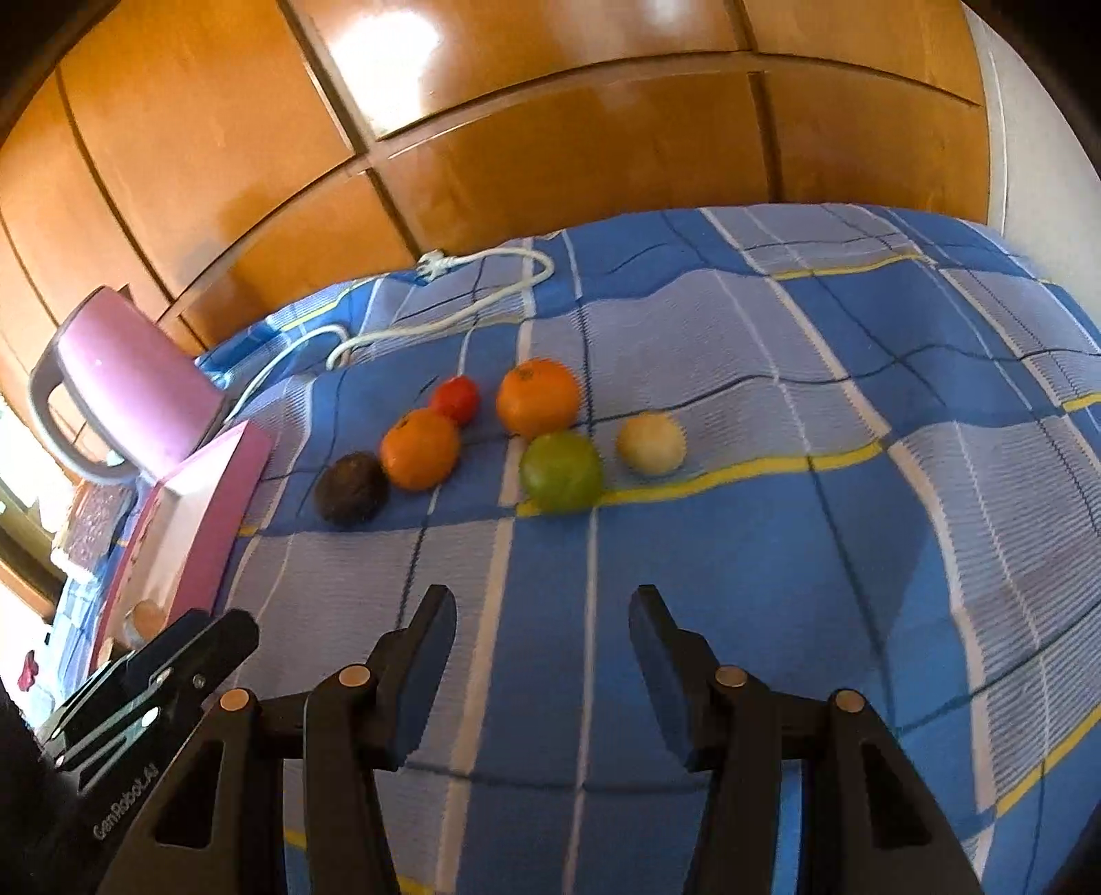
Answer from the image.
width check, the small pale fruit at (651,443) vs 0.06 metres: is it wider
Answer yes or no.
no

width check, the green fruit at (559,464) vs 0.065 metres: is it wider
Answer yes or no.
no

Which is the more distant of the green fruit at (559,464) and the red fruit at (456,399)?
the red fruit

